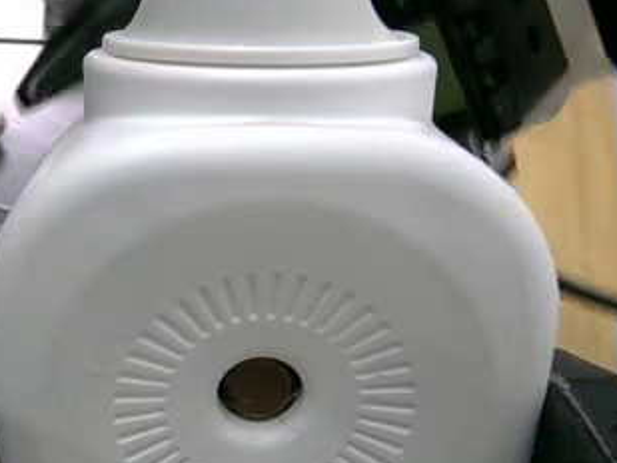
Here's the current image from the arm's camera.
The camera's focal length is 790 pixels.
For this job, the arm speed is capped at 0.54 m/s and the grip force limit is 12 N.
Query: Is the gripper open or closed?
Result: Not clear from this photo
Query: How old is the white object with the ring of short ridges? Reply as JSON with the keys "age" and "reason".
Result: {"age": null, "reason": "The photo can't show how old the object is."}
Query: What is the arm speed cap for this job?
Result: The arm speed is capped at 0.54 m/s.
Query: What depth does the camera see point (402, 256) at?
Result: around 73mm
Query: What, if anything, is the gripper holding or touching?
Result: Can't tell from this view
